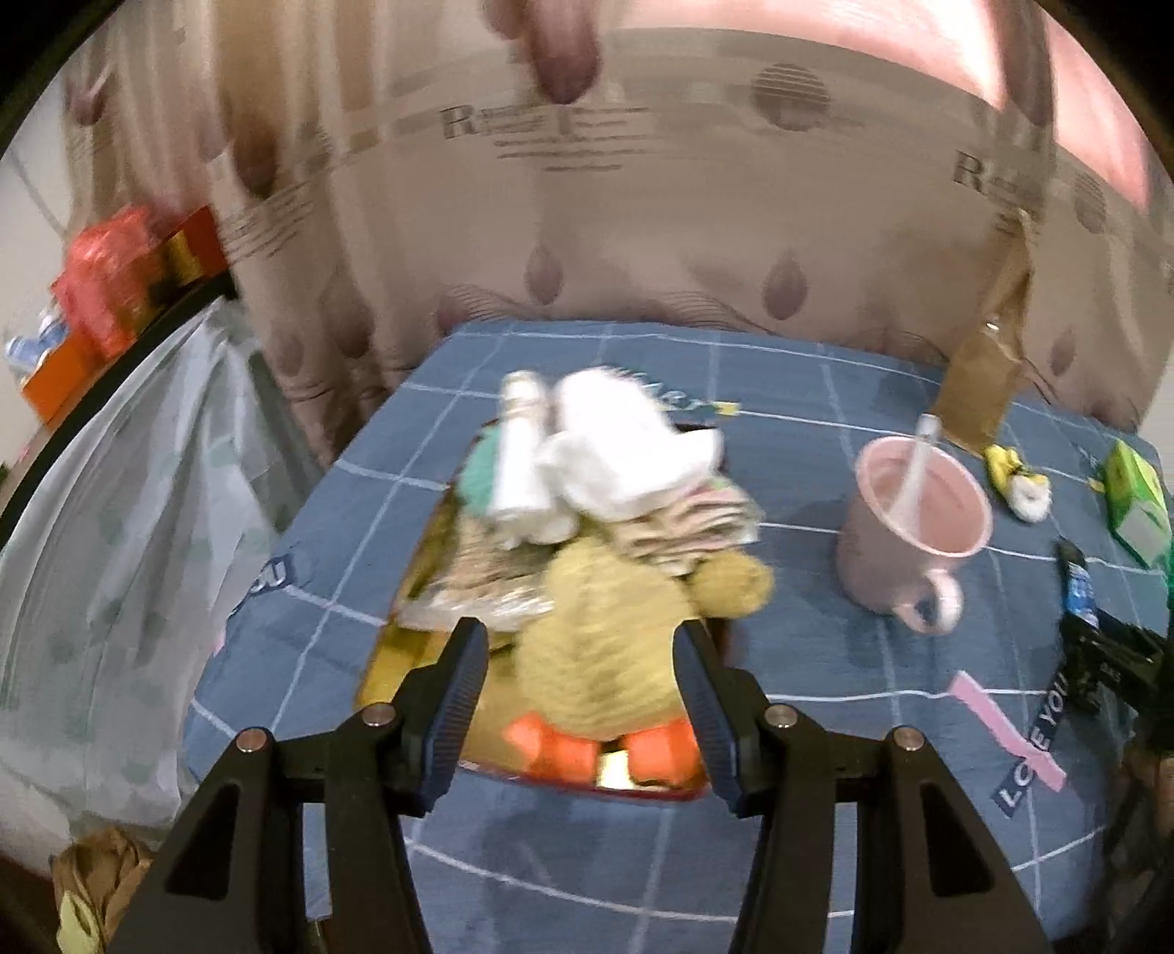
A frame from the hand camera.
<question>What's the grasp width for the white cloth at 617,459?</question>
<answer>Just about 2.8 in.</answer>
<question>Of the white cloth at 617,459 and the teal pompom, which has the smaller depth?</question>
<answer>The nearer one is the white cloth.</answer>
